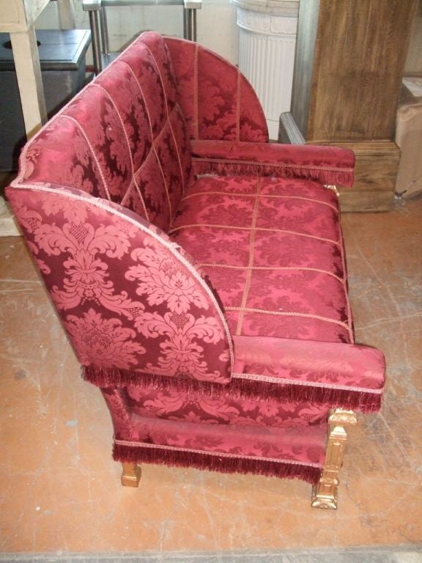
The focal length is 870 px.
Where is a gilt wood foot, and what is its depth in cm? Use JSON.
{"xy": [332, 460], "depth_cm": 287.1}
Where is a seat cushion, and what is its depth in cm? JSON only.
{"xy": [269, 254], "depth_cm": 327.9}
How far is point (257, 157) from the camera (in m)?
3.794
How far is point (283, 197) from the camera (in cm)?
365.0
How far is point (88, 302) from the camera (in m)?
2.558
